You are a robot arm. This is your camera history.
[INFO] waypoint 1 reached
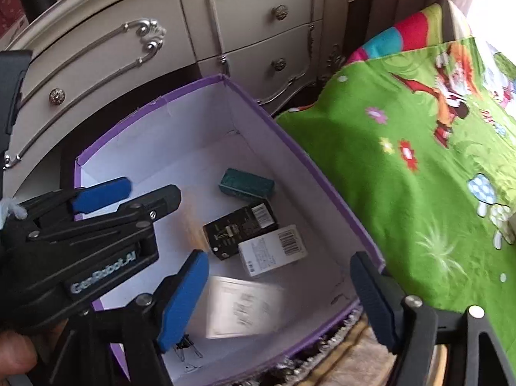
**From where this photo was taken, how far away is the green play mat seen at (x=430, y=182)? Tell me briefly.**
Roughly 7.9 inches.

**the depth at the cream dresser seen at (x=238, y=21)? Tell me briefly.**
Around 11.4 inches.

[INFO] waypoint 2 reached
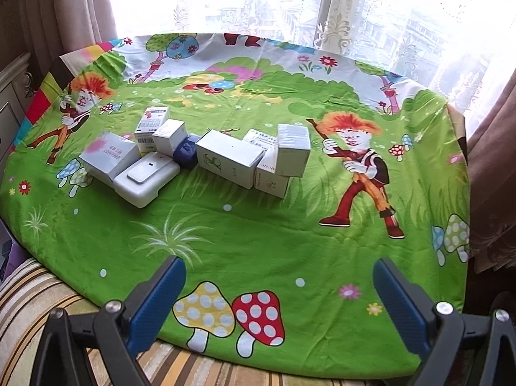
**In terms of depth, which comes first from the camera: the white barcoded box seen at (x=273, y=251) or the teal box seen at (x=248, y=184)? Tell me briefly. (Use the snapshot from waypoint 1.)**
The white barcoded box, by the look of it.

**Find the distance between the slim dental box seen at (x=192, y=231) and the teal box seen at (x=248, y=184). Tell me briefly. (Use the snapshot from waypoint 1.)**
My estimate is 3.9 inches.

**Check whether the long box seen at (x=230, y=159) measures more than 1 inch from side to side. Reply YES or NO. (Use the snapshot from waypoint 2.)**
YES.

